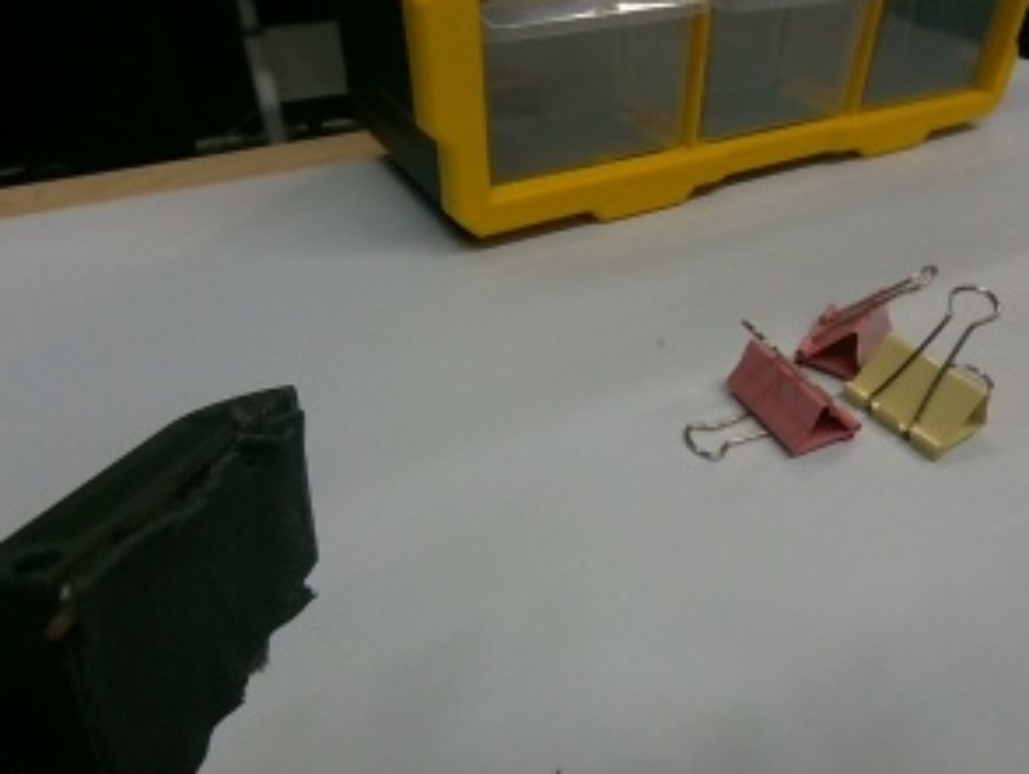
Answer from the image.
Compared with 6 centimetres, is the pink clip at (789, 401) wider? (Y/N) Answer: N
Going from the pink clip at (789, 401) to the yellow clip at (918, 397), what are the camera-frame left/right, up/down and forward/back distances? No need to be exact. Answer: 5 centimetres right; 0 centimetres up; 1 centimetre forward
